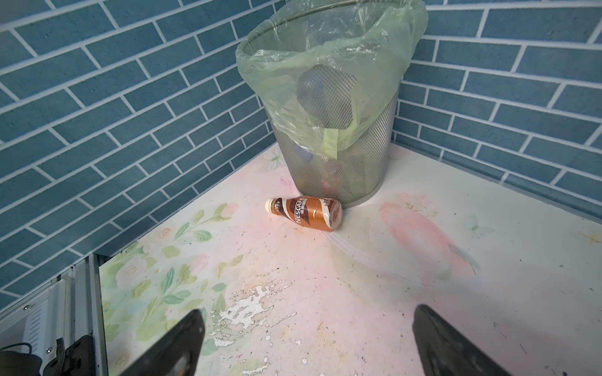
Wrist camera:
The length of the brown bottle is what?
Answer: 16.4 centimeters
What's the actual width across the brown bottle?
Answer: 5.4 centimeters
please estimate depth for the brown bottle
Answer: 38.8 centimeters
